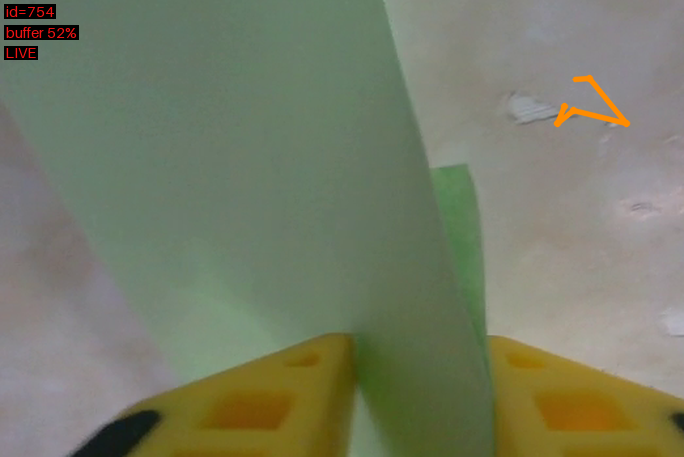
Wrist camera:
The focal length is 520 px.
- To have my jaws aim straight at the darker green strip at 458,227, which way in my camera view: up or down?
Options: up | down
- up
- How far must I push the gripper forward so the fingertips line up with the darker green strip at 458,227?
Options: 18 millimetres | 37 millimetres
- 18 millimetres
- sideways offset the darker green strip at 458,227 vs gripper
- 9 millimetres right
